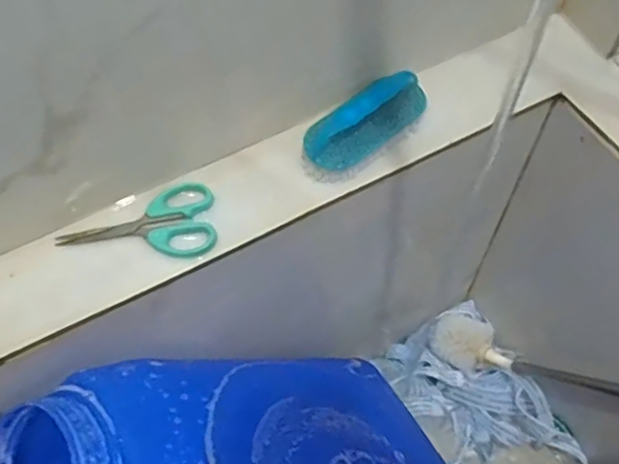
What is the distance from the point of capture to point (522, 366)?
2.529 ft

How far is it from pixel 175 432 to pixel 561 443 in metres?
0.55

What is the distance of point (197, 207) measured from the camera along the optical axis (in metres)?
0.51

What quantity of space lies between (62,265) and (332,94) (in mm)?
263

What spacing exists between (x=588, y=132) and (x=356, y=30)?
0.772 feet

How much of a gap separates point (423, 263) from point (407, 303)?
2.38 inches

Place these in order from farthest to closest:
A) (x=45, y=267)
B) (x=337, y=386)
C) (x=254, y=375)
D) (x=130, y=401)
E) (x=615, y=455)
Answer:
(x=615, y=455), (x=337, y=386), (x=254, y=375), (x=45, y=267), (x=130, y=401)

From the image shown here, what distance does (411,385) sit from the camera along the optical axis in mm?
825

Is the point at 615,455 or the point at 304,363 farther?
the point at 615,455

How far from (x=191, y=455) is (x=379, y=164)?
276 mm

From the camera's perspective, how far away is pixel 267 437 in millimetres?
477

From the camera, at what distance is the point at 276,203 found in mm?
521

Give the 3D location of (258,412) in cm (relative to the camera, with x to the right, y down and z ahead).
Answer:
(-4.1, 14.9, 49.8)

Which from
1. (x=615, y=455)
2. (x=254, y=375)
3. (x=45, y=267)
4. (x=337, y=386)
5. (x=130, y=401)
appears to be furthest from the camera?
(x=615, y=455)

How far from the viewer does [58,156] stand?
45.7 cm

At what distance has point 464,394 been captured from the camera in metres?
0.80

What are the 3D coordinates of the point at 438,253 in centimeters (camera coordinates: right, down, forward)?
(18.5, 3.2, 86.7)

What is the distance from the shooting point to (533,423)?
0.76m

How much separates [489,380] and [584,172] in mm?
335

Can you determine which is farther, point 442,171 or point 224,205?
point 442,171

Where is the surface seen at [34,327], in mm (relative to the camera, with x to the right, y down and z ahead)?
(-205, 73, 468)

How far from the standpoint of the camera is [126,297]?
48.7cm

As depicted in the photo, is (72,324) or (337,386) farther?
(337,386)
